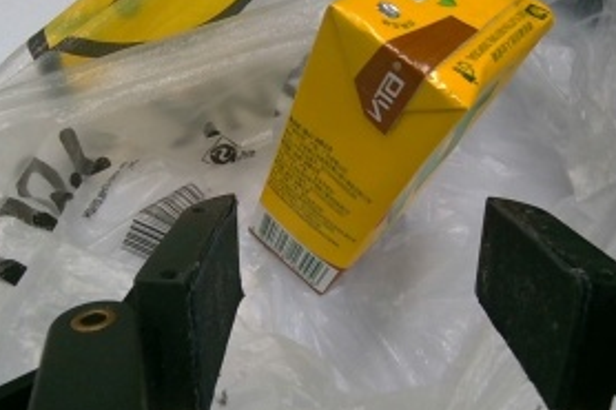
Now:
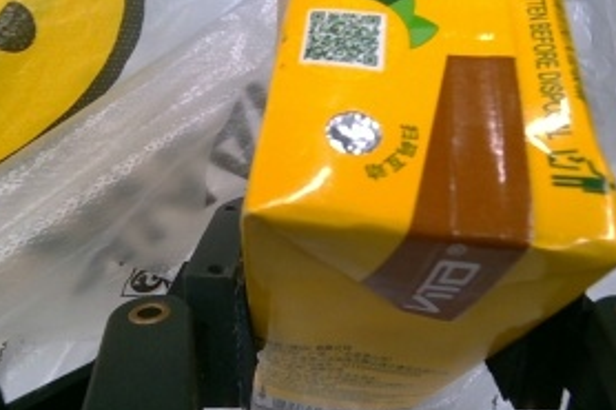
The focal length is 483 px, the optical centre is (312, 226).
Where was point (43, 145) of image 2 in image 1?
[189, 36]
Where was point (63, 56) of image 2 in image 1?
out of view
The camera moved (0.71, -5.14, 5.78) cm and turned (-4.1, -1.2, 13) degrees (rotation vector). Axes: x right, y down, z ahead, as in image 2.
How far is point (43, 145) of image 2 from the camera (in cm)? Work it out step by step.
In image 1: (189, 36)
Lens distortion: small
Without the rotation = (189, 36) rotated by (4.1, 1.2, -13) degrees = (152, 29)
Disparity in y = 29 - 145 = -116 px
Pixels from centre = 29 - 226 = -197 px
Depth = (focal length * move down - pixels from centre * move ahead) / disparity = (483 * (-5.14) - (-197) * 5.78) / (-116) = (-2482.62 - (-1138.66)) / (-116) = -1343.96 / (-116) = 11.6 cm
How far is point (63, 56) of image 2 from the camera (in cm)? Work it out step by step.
In image 1: out of view, so can't triangulate
Depth by eye ≈ 12.0 cm
